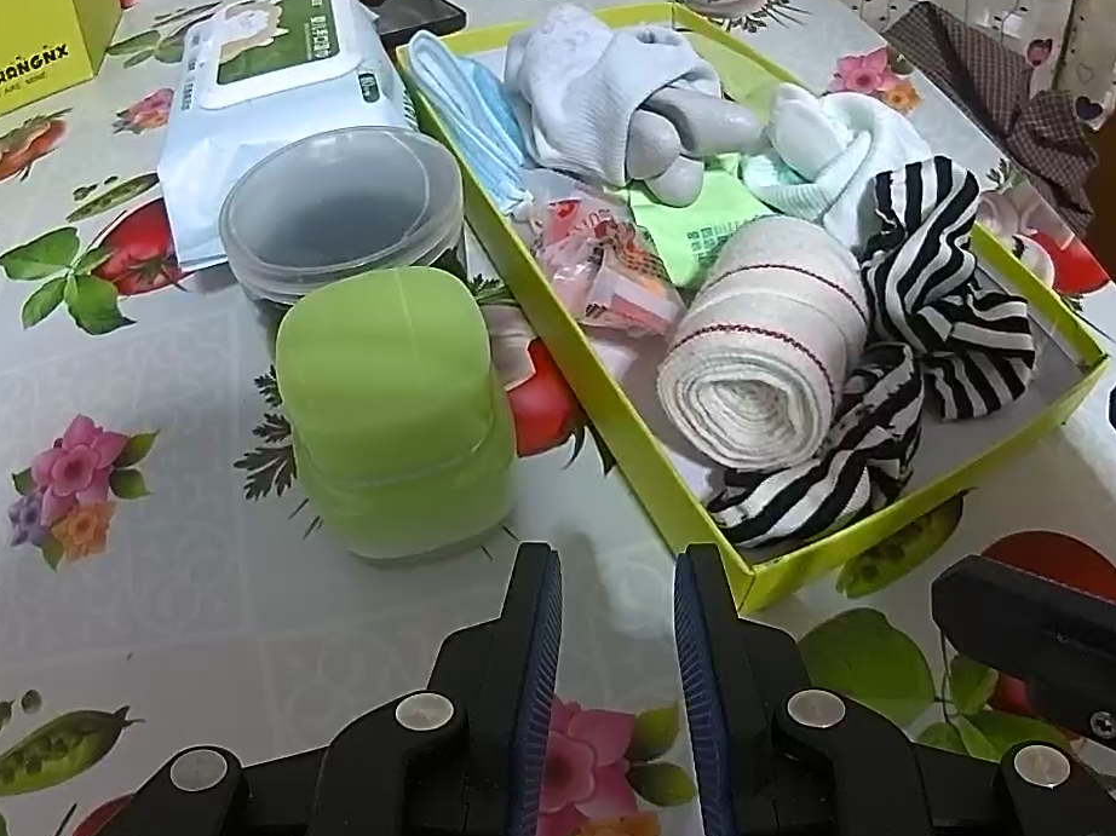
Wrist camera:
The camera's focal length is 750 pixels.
> Would you need to add to the rolled white bandage's x-coordinate to reach the centre's x?
no
> If the wipes pack were slid straight toward the rolled white bandage, would it move right or left across the image?
right
> When handing tools across in bottom-to-top image order, which of the green lidded jar or the wipes pack passes over last?
the wipes pack
> Scanning this photo from top to bottom, which do you reach first, the green lidded jar or the wipes pack?
the wipes pack
